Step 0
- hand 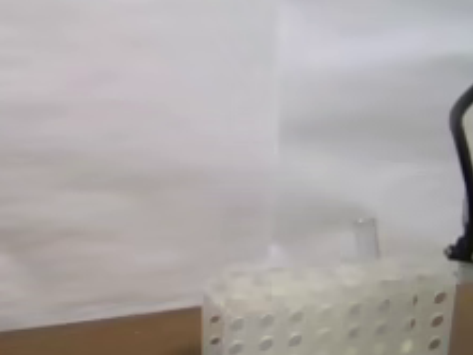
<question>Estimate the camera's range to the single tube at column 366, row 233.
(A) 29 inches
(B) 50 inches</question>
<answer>(A) 29 inches</answer>
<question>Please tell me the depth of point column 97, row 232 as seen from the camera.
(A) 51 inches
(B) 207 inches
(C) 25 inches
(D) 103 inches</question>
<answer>(C) 25 inches</answer>
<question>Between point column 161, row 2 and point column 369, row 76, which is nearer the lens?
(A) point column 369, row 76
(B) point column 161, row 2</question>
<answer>(B) point column 161, row 2</answer>
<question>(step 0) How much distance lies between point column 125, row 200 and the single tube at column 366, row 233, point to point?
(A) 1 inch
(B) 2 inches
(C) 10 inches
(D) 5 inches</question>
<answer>(C) 10 inches</answer>
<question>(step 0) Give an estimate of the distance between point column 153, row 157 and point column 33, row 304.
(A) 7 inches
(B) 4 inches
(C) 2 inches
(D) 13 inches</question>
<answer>(A) 7 inches</answer>
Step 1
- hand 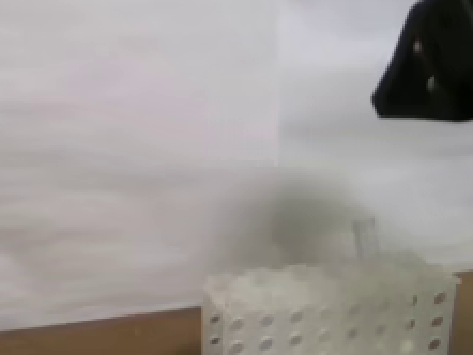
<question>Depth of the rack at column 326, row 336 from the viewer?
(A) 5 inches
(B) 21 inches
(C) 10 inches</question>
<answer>(B) 21 inches</answer>
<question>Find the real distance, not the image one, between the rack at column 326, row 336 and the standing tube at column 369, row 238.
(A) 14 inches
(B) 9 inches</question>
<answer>(B) 9 inches</answer>
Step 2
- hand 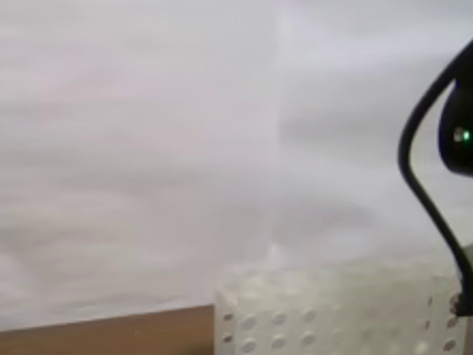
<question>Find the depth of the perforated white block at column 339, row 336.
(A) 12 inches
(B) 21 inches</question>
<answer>(B) 21 inches</answer>
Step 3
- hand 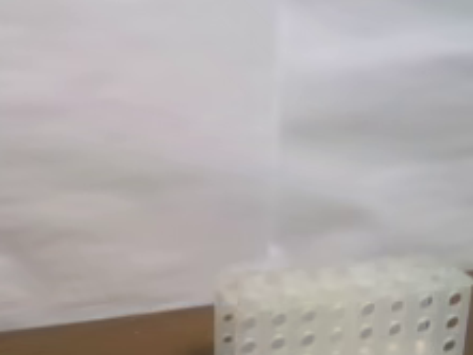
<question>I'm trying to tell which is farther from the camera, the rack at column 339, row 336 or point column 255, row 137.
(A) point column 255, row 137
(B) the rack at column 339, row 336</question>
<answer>(A) point column 255, row 137</answer>
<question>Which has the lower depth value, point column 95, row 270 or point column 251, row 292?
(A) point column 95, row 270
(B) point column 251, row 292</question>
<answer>(B) point column 251, row 292</answer>
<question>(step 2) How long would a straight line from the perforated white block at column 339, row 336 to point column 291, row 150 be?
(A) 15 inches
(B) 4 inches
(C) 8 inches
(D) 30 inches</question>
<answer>(C) 8 inches</answer>
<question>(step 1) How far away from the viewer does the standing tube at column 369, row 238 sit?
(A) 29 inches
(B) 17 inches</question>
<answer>(A) 29 inches</answer>
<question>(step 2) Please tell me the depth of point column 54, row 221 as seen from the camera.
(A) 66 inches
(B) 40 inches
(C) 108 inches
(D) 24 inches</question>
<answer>(D) 24 inches</answer>
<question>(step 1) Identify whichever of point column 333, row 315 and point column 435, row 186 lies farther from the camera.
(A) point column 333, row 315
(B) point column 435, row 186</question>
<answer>(B) point column 435, row 186</answer>
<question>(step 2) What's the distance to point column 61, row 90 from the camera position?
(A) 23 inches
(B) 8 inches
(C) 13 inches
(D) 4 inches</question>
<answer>(A) 23 inches</answer>
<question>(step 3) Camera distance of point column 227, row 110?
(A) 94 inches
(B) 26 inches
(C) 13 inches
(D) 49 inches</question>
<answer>(B) 26 inches</answer>
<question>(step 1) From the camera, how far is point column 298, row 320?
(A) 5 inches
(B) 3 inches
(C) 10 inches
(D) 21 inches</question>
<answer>(D) 21 inches</answer>
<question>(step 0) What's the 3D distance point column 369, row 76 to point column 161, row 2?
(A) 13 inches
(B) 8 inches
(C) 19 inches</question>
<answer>(B) 8 inches</answer>
